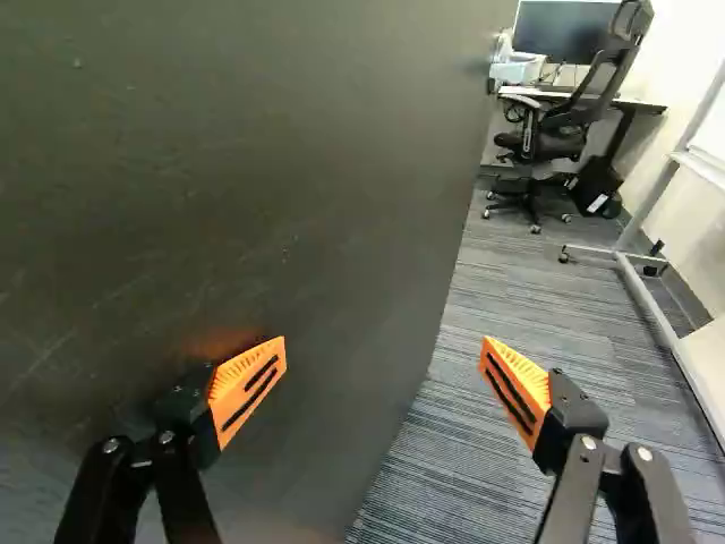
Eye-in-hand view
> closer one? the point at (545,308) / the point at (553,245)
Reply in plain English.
The point at (545,308) is closest.
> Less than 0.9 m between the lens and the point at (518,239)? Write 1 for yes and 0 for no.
0
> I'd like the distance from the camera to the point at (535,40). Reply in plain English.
1.90 m, roughly.
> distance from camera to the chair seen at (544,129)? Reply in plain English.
The chair seen at (544,129) sits about 1.64 m away.
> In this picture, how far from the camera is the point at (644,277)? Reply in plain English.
It's roughly 1.55 m from the lens.
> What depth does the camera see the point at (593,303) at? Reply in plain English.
That's 1.40 m.
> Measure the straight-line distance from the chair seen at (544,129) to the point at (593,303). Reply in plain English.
Roughly 1.09 m.
